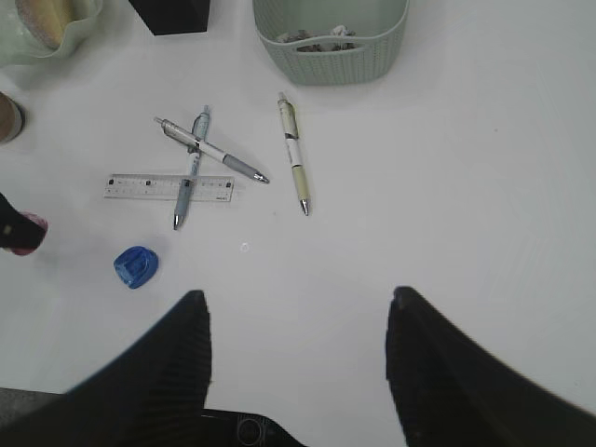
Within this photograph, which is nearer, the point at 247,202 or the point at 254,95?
the point at 247,202

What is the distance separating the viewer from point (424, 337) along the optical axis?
91 millimetres

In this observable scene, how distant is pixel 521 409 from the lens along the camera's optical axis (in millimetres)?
68

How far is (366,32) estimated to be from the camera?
528mm

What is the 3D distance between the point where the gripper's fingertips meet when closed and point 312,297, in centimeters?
33.6

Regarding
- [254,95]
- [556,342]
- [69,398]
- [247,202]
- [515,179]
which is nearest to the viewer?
[69,398]

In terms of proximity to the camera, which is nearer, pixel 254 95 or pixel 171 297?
pixel 171 297

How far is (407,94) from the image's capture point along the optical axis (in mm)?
497

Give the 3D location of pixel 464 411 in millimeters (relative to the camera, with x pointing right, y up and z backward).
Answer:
(25, -32, -71)

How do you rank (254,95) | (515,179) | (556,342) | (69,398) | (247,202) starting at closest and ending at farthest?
(69,398)
(556,342)
(515,179)
(247,202)
(254,95)

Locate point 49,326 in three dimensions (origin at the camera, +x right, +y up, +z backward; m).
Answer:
(-0.268, -0.130, -0.495)

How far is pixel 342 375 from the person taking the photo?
424mm

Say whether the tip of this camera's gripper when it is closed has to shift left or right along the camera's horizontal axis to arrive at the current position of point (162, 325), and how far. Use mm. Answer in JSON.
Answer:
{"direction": "left", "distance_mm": 28}

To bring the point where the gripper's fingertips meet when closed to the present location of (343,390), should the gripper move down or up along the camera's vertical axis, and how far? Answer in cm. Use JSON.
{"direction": "down", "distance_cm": 14.4}

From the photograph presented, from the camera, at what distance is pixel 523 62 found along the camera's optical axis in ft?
1.58

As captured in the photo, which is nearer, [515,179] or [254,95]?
[515,179]

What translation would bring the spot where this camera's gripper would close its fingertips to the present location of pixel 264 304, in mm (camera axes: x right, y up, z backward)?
(-34, -74, -336)

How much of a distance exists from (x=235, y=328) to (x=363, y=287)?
0.13 m

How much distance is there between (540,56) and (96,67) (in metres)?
0.52

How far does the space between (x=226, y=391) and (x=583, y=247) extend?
356 millimetres

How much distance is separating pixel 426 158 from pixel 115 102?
37.9cm

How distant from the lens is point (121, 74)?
579 millimetres

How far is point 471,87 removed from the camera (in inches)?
19.09

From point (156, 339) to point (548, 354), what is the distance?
40.4cm

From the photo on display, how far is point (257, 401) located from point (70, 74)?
46.7cm

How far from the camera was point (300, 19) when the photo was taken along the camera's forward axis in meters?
0.55

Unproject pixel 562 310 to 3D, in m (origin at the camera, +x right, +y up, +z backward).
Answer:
(0.231, -0.092, -0.405)
